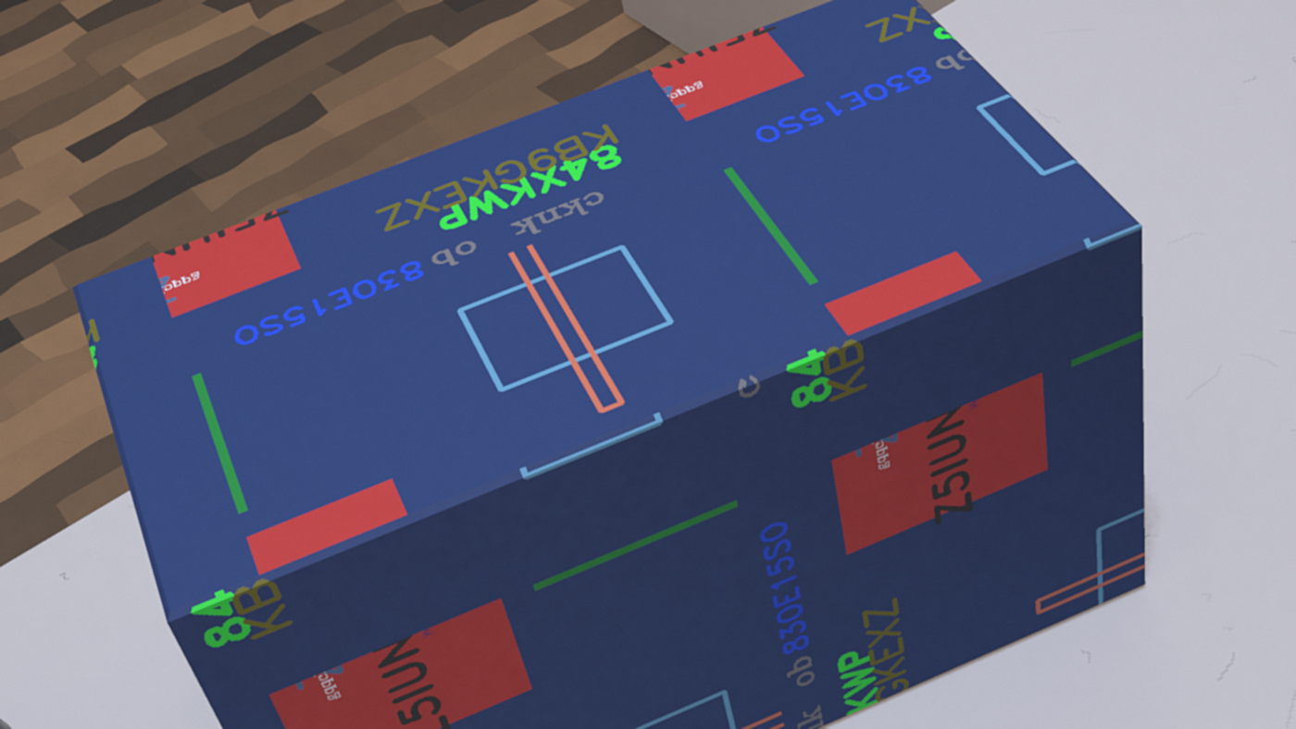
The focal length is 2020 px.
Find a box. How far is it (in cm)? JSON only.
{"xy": [646, 402], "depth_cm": 24.4}
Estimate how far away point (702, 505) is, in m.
0.254
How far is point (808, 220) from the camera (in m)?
0.264
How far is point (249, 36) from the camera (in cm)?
184.2
